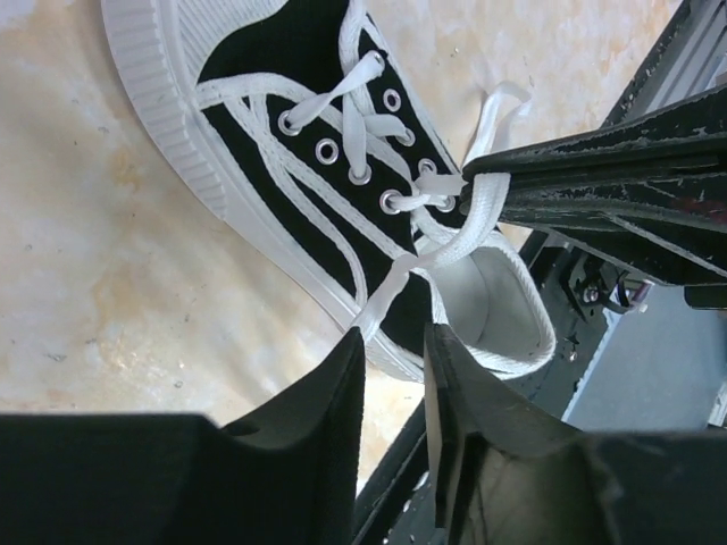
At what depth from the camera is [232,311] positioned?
0.730ft

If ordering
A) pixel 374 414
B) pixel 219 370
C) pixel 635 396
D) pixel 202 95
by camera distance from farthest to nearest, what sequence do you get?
pixel 635 396, pixel 374 414, pixel 219 370, pixel 202 95

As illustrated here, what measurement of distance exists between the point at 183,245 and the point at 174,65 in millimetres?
73

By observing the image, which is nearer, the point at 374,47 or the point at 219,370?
the point at 374,47

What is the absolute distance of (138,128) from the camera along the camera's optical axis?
0.189m

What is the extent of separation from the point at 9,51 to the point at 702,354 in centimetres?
75.6

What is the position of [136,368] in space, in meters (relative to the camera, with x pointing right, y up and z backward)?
(-0.090, -0.038, -0.202)

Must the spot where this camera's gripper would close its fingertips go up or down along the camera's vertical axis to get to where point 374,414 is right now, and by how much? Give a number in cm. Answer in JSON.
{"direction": "down", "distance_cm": 6.3}

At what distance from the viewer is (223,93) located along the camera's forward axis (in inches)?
6.50

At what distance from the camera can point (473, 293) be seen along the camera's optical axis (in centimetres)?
25.8

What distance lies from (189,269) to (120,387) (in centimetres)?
5.3

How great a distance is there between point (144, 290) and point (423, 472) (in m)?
0.216

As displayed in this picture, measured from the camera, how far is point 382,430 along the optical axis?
290 millimetres

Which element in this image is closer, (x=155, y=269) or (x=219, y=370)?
(x=155, y=269)

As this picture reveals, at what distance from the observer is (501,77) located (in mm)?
310

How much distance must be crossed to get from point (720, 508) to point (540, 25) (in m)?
0.363

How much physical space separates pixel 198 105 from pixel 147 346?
9.8cm

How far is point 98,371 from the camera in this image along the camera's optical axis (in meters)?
0.193

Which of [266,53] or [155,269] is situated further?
[155,269]

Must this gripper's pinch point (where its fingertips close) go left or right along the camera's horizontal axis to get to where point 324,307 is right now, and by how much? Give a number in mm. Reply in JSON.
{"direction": "left", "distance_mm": 30}

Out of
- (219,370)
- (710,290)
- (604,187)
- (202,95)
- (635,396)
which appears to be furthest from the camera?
(635,396)

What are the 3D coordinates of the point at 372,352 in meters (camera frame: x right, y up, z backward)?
(0.005, -0.041, -0.252)

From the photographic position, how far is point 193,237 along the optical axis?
0.208 metres

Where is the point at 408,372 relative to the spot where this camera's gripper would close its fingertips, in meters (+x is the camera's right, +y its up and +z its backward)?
(0.012, -0.031, -0.098)

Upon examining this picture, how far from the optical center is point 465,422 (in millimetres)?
77

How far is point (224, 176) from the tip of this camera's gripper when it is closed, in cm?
8.7

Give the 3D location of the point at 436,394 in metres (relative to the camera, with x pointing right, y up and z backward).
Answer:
(0.015, -0.025, -0.098)
